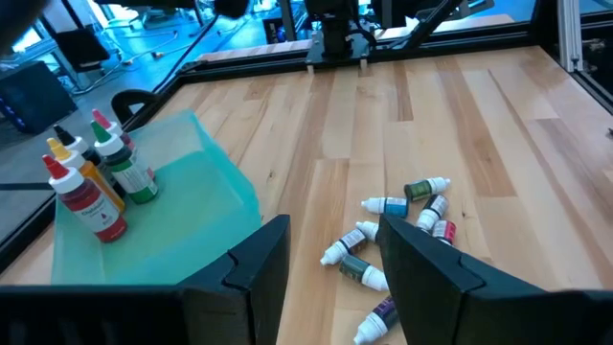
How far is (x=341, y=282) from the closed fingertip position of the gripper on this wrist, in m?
0.188

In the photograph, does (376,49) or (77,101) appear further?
(77,101)

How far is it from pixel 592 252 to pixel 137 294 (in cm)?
34.6

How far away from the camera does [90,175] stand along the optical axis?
36.2 centimetres

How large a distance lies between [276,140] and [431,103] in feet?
0.795

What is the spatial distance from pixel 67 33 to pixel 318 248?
163.49 inches

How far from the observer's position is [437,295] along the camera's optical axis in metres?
0.067

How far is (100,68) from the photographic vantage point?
3.562 m

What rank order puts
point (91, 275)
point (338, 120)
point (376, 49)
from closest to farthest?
point (91, 275)
point (338, 120)
point (376, 49)

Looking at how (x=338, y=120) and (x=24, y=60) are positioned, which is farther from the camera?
(x=24, y=60)

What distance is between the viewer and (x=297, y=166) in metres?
0.417

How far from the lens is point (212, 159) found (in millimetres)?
456

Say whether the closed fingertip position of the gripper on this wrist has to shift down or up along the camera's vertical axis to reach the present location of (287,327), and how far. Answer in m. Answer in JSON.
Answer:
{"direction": "down", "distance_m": 0.108}

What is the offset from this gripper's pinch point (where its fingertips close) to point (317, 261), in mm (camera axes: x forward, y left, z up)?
(192, 1, -64)

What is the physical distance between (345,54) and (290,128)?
23.3 centimetres

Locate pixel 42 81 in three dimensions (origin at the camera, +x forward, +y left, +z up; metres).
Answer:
(2.699, 2.339, 0.822)

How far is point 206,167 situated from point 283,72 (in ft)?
1.006

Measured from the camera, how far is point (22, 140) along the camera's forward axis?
8.646 ft

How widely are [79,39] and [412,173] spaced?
4158mm

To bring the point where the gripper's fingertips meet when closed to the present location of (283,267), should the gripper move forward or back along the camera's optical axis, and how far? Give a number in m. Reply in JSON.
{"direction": "back", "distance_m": 0.020}

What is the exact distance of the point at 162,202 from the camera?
0.410m

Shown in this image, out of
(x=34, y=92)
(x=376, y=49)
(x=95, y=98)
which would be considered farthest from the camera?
(x=95, y=98)

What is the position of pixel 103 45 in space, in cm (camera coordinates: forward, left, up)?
(349.0, 232.7, 147.6)

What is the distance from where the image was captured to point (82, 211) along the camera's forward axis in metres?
0.332

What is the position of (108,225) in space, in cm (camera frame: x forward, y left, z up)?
(35.6, 23.1, -5.8)

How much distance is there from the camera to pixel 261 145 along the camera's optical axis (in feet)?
1.543

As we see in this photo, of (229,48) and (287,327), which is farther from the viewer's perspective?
(229,48)
